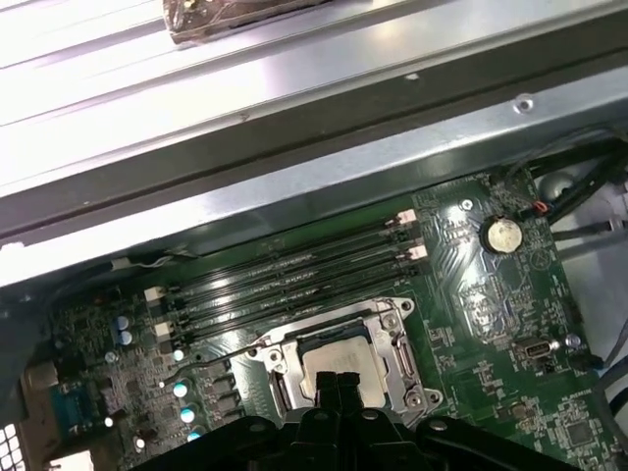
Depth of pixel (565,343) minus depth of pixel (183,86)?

Roughly -3.7 centimeters.

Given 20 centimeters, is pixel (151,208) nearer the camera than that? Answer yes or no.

yes

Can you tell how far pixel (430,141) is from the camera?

Looks like 8.4 centimeters.

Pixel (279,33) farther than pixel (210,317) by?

Approximately 3.5 centimeters.

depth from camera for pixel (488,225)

Looks like 22.6 centimeters.

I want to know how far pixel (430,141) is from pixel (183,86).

I'd say 22.7 centimeters.

